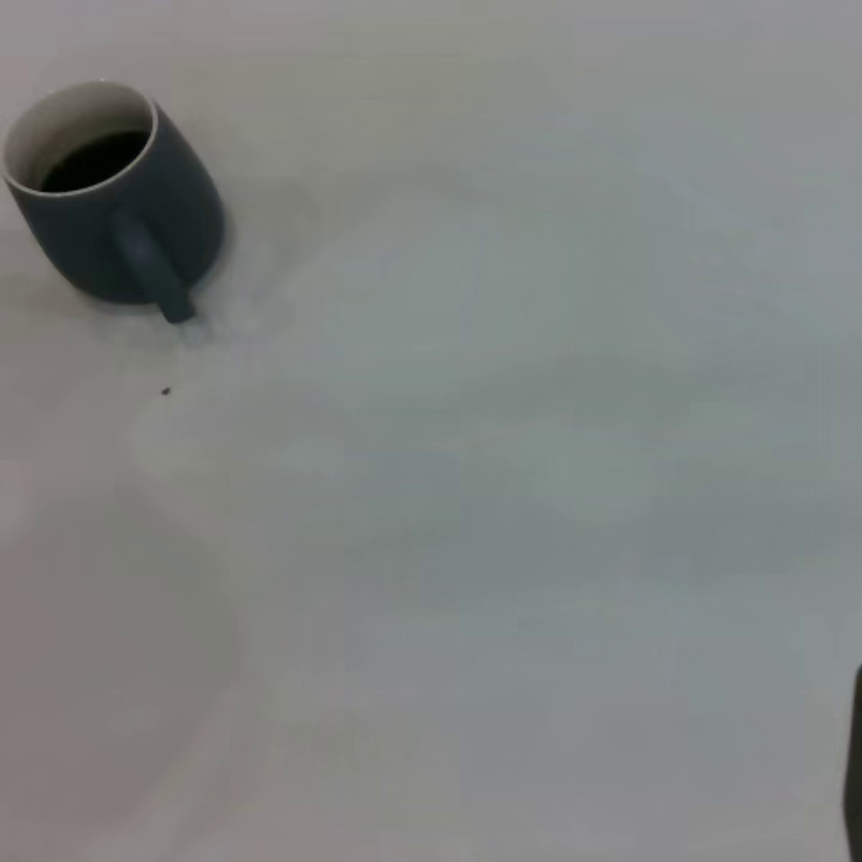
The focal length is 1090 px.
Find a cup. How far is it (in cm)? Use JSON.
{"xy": [114, 191], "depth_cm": 52.1}
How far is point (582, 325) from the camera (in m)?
0.579
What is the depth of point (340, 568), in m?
0.515
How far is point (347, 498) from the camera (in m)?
0.533
